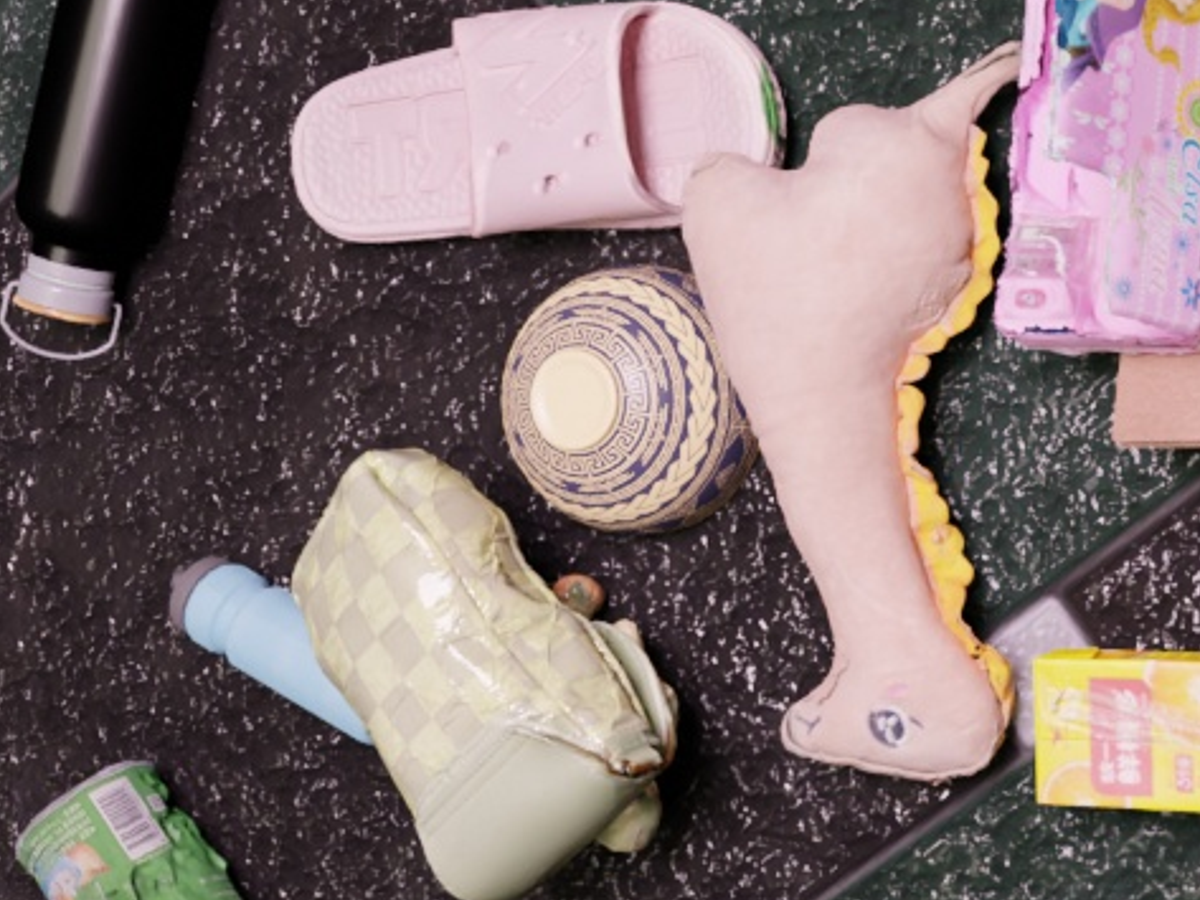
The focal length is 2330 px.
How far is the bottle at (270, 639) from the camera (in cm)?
102.8
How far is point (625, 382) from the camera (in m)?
0.919
